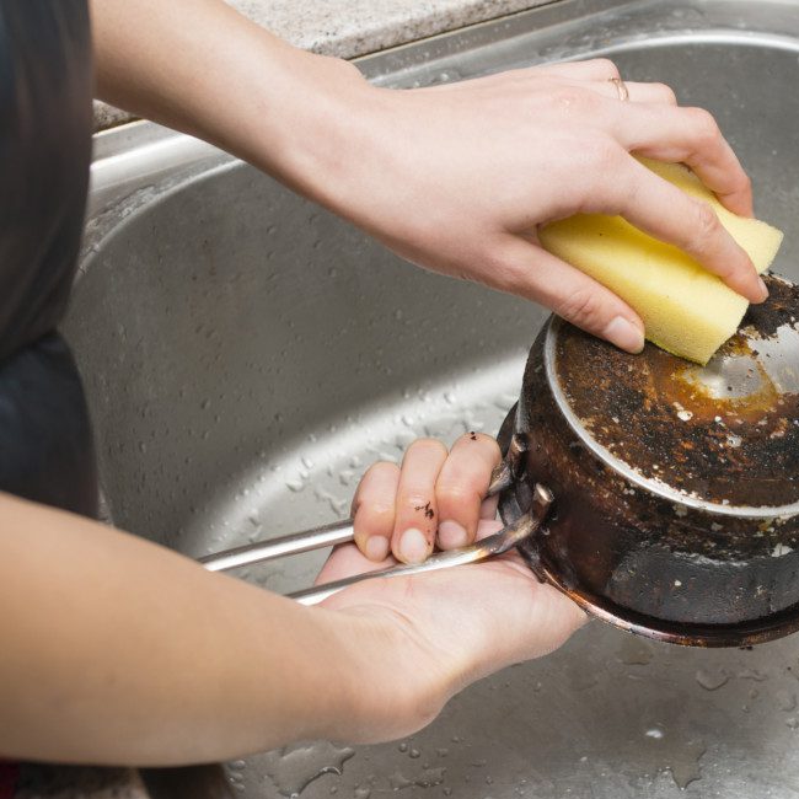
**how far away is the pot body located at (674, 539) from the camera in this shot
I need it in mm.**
601

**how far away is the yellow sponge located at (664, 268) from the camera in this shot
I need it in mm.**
641

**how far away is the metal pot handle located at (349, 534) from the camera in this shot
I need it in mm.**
689

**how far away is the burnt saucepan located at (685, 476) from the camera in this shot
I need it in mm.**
605

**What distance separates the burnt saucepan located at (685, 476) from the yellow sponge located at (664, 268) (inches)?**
3.5

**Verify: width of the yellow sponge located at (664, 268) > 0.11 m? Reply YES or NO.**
NO

